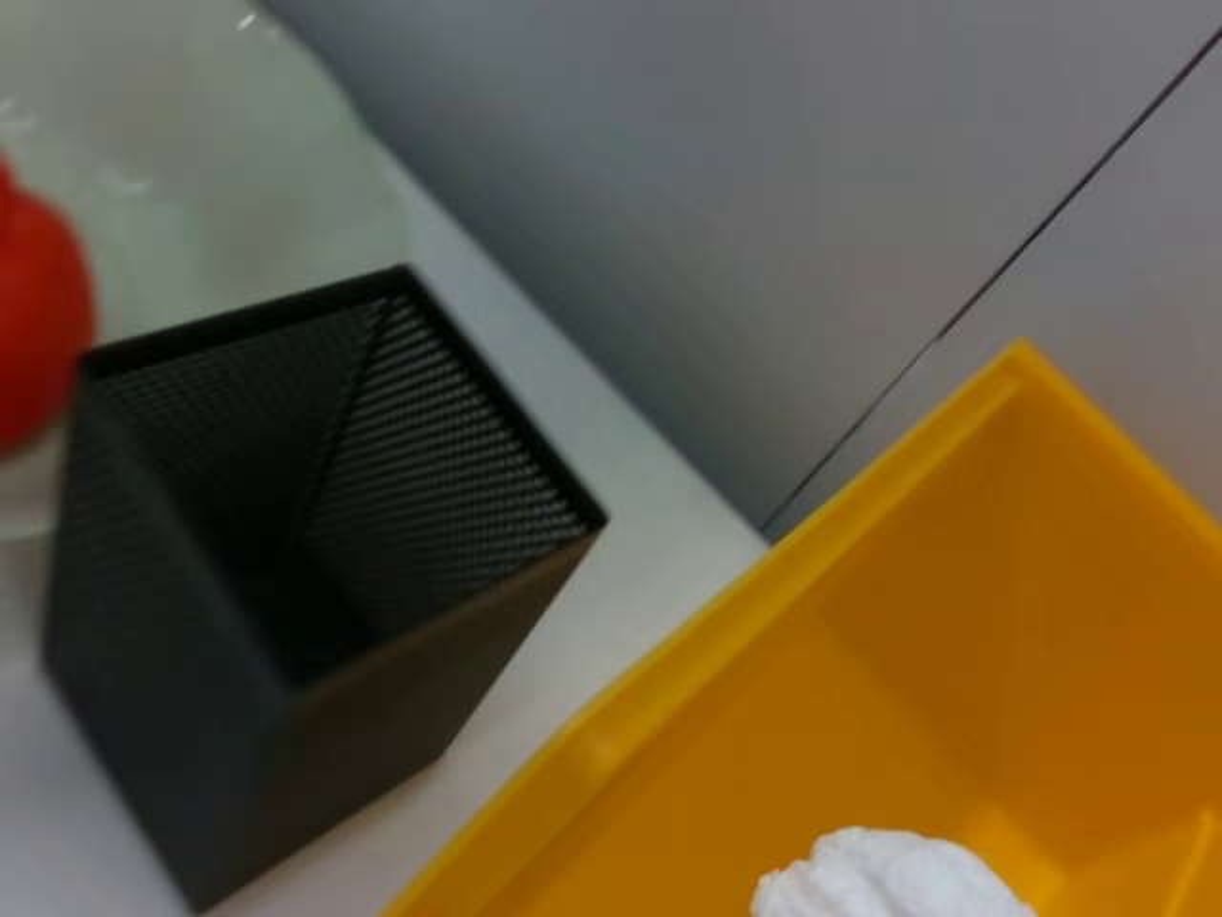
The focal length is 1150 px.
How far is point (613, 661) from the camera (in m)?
0.34
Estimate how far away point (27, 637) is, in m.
0.28
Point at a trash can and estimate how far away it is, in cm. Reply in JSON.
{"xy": [917, 726], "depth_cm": 36.9}
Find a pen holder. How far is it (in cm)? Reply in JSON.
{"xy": [289, 612], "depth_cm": 30.0}
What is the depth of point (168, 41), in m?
0.35
